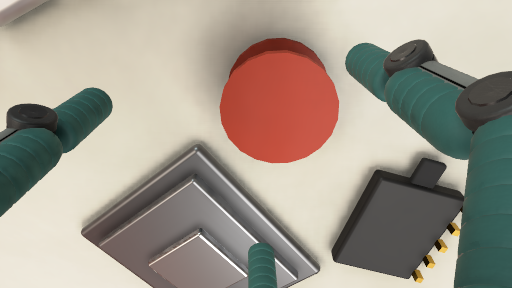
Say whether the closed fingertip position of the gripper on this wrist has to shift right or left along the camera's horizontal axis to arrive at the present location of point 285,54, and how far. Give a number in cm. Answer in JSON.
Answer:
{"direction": "right", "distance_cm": 2.3}

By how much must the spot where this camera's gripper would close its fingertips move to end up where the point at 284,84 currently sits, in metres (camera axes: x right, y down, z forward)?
(0.023, -0.034, 0.005)

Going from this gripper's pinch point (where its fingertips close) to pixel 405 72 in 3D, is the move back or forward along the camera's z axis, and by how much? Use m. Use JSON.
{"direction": "back", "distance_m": 0.067}

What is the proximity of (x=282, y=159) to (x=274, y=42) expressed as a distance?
0.230 ft

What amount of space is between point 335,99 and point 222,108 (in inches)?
2.43

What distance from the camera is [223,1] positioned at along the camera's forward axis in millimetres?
191

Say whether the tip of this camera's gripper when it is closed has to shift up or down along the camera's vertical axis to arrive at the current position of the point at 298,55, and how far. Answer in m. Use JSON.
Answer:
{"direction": "up", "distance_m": 0.047}

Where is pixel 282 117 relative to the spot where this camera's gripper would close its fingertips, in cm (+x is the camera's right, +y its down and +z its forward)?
(2.3, -1.7, 1.4)

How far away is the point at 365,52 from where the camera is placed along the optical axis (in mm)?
130

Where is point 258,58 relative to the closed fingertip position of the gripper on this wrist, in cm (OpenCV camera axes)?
(0.9, -4.6, -0.1)

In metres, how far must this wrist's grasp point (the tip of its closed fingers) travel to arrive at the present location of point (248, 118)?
0.02

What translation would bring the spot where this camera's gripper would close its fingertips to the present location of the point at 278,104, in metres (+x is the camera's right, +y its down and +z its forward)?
(0.020, -0.024, 0.011)

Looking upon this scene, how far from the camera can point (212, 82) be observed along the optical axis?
0.21m

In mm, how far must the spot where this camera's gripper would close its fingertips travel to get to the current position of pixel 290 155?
39

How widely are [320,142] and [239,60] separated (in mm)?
71

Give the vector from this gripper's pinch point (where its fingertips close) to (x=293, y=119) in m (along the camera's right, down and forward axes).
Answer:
(0.029, -0.016, 0.015)

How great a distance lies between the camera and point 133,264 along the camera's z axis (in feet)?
0.89

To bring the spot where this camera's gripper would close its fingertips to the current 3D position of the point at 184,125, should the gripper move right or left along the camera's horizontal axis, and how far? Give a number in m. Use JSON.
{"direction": "left", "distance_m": 0.043}

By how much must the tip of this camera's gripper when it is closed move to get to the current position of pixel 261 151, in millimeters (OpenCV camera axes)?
(11, 2, 25)

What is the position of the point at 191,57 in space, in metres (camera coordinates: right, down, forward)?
(-0.041, -0.055, 0.207)
